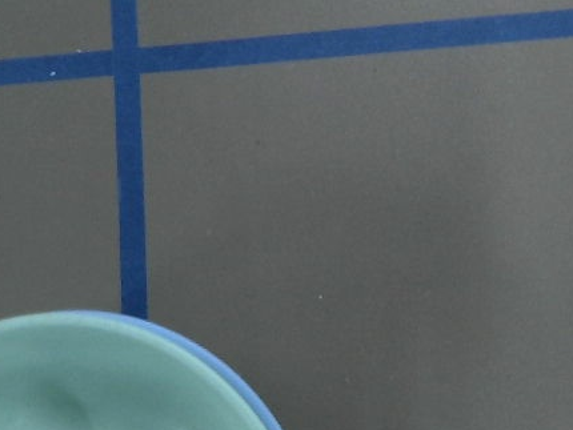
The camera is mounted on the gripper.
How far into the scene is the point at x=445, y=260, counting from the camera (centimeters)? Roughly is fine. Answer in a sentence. Seen from the camera, the point at x=445, y=260 lies at a depth of 22 cm.
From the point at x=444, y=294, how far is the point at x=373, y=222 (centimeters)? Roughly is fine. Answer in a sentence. The point at x=444, y=294 and the point at x=373, y=222 sit about 4 cm from each other.
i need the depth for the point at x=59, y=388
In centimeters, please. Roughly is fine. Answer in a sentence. The point at x=59, y=388 lies at roughly 19 cm from the camera.
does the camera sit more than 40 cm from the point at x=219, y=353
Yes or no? no
